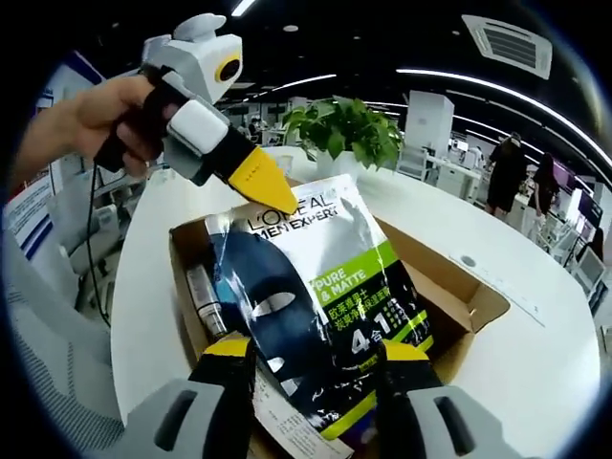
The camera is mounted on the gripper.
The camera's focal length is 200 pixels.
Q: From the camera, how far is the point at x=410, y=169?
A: Around 2792mm.
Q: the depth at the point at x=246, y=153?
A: The point at x=246, y=153 sits about 99mm away.
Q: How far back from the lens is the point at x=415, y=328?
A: Around 130mm.
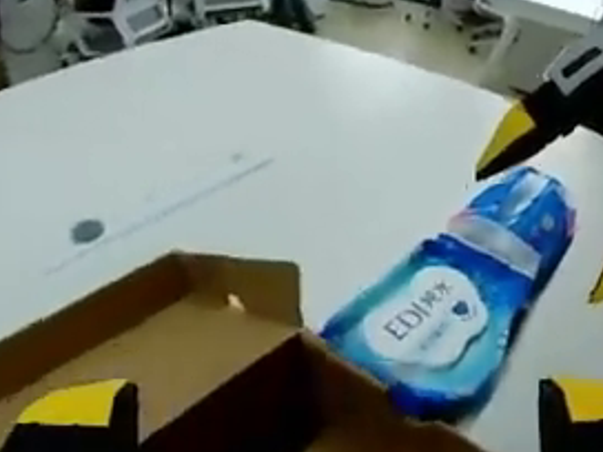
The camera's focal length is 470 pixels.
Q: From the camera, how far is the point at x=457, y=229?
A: Around 408mm.
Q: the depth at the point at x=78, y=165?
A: The point at x=78, y=165 sits about 573mm away.
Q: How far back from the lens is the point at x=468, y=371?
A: Around 307mm.
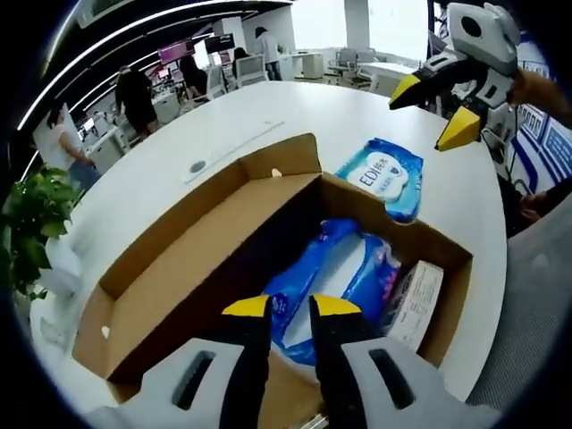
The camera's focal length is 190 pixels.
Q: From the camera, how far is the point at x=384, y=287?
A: Around 135mm.
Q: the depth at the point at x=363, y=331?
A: The point at x=363, y=331 sits about 68mm away.
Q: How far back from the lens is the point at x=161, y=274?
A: Around 153mm.
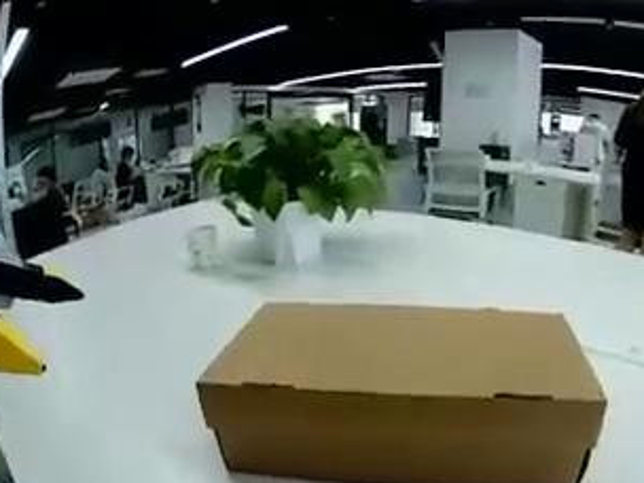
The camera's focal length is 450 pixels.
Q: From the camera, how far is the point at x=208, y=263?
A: Around 964mm.
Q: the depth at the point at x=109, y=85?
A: The point at x=109, y=85 sits about 6112mm away.
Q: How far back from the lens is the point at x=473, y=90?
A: Around 5406mm.
